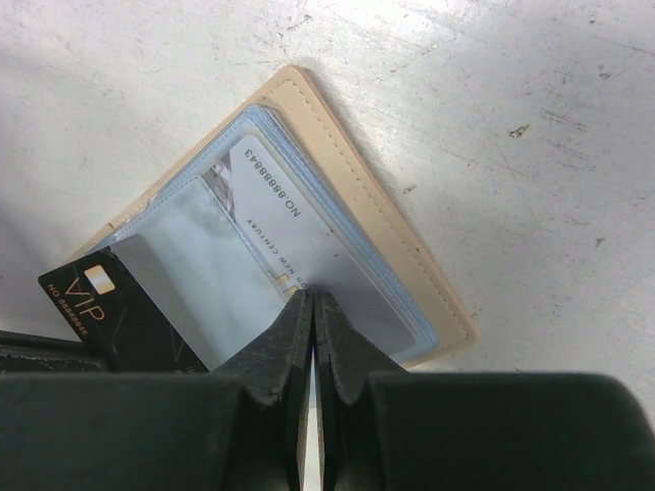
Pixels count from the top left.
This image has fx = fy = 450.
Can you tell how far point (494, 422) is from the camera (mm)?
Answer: Around 31 millimetres.
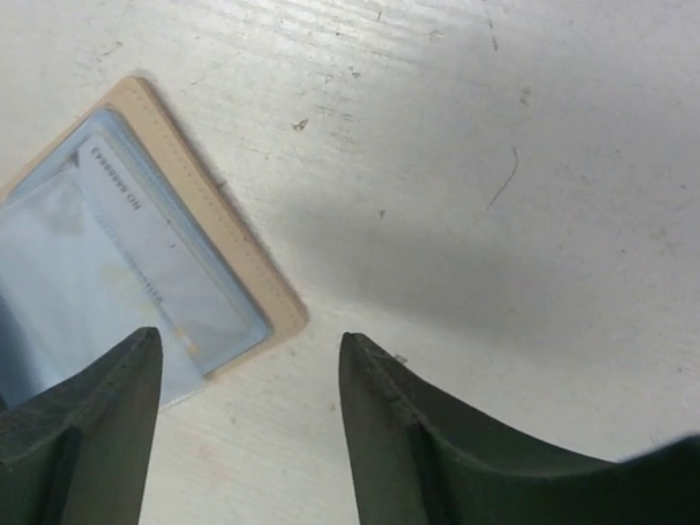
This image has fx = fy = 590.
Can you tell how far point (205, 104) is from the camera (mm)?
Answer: Around 189 millimetres.
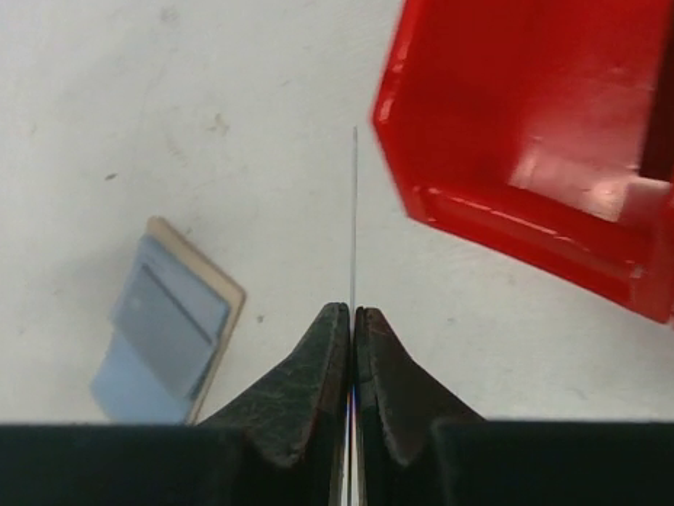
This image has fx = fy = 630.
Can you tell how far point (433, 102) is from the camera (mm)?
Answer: Around 252 millimetres.
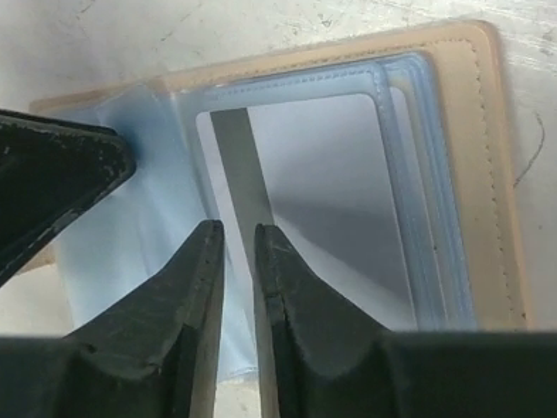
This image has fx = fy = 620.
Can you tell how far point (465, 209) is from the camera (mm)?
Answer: Around 147 millimetres.
